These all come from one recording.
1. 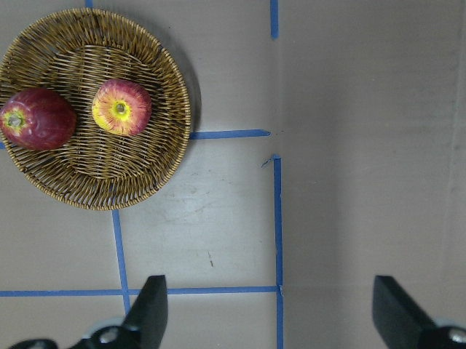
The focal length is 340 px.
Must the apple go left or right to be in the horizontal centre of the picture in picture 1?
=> right
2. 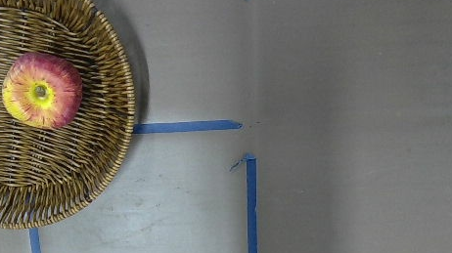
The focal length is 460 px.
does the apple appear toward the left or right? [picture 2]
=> left
